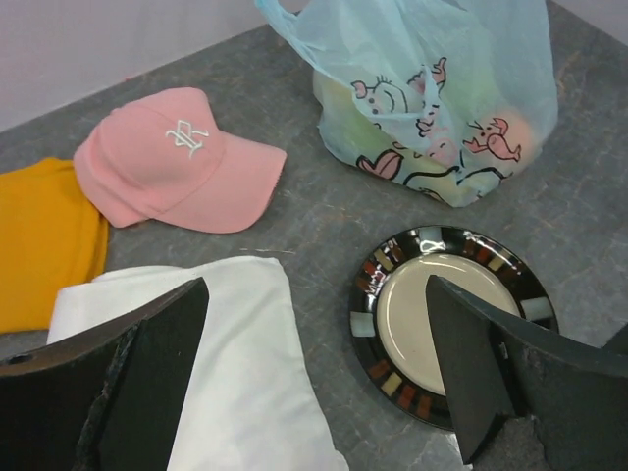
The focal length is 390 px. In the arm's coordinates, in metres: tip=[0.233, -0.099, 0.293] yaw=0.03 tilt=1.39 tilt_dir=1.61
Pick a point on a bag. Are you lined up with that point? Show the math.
Bag: at (435, 90)
Spot straight below the gripper: (322, 388)
Error right in the image ~ 0.127 m
Error up in the image ~ 0.290 m
Image right, in the arm's axes = (cos(yaw), sin(yaw)) = (cos(0.03), sin(0.03)) = (1.000, 0.030)
Image up, in the arm's axes = (-sin(yaw), cos(yaw)) = (-0.030, 1.000)
Move = error right * image right + error up * image up = 0.127 * (1.000, 0.030) + 0.290 * (-0.030, 1.000) = (0.118, 0.294) m
Goal = tip + move = (0.233, -0.099) + (0.118, 0.294) = (0.351, 0.195) m
Length of the move = sqrt(0.118**2 + 0.294**2) = 0.317 m
Lined up (within 0.02 m)? 0.317 >= 0.02, so no
